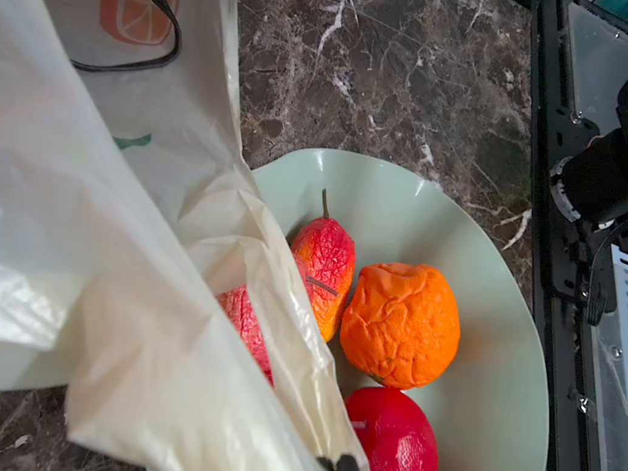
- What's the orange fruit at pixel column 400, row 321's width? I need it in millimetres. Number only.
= 65
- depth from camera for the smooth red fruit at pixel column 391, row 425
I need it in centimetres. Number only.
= 20.4
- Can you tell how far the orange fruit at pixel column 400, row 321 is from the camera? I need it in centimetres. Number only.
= 21.6
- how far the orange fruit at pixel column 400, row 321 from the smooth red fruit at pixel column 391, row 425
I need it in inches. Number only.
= 1.9
